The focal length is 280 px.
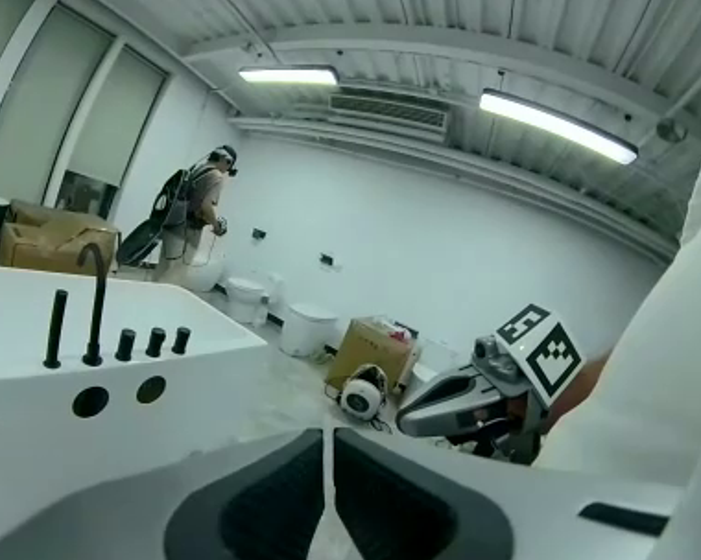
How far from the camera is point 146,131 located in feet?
8.797

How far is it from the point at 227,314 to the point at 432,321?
2.250 meters

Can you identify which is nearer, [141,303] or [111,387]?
[111,387]

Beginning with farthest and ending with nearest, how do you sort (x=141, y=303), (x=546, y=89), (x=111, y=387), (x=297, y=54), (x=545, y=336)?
1. (x=297, y=54)
2. (x=546, y=89)
3. (x=141, y=303)
4. (x=111, y=387)
5. (x=545, y=336)

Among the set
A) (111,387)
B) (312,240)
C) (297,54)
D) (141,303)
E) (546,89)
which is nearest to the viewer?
(111,387)

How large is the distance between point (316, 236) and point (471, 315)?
2.006 meters

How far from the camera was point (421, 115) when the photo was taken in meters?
2.431

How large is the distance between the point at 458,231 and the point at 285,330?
83.18 inches

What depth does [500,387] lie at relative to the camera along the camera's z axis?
241mm

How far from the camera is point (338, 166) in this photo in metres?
3.411

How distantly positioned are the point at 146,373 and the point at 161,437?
32.0 cm

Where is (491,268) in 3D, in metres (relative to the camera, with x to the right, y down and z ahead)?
(1.478, -0.137, 2.792)

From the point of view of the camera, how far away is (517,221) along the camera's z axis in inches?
108.29

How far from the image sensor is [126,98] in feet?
7.747

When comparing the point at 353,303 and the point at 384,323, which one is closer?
the point at 384,323

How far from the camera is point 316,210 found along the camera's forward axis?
3.446m

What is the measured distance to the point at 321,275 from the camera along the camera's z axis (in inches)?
131.58

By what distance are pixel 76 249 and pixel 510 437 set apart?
2.339 m

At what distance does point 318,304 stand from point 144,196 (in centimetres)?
262.3

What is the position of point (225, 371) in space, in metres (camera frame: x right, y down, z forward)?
(-0.488, 0.358, 0.996)

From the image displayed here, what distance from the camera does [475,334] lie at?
2.771m

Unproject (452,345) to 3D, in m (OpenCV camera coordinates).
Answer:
(1.086, 0.680, 2.824)

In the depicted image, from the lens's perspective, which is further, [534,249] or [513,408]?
[534,249]
